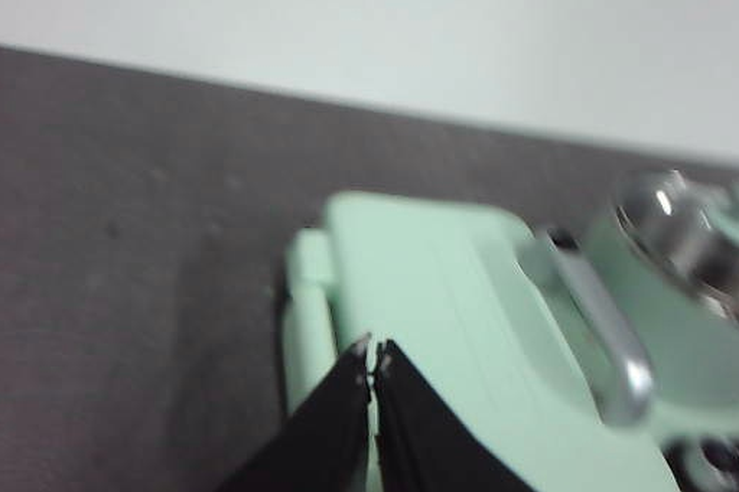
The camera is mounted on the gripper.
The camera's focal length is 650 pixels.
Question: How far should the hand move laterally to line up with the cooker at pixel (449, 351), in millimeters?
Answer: The sideways correction needed to align the end effector with the cooker at pixel (449, 351) is 43 millimeters to the right.

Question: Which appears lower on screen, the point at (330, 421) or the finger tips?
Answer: The point at (330, 421) is lower in the picture.

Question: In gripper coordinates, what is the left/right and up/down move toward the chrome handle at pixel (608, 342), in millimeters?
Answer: Aligning the claw with the chrome handle at pixel (608, 342) in the gripper's own frame takes 129 millimeters to the right and 127 millimeters down.

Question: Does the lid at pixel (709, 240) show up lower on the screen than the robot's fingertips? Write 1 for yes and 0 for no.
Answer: 0.

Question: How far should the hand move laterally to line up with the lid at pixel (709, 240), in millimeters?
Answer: The sideways correction needed to align the end effector with the lid at pixel (709, 240) is 224 millimeters to the right.

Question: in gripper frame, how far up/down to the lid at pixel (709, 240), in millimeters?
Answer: The up/down offset of the lid at pixel (709, 240) from the tool axis, in the gripper's frame, is 105 millimeters down.

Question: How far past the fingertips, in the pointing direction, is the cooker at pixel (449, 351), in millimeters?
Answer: Looking down the gripper's axis, the fingertips are behind the cooker at pixel (449, 351) by 216 millimeters.

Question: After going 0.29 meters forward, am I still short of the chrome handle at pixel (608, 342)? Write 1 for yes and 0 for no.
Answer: 0

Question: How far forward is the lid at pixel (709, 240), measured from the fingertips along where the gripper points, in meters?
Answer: Measured along the approach axis, the fingertips are short of the lid at pixel (709, 240) by 0.301 meters.

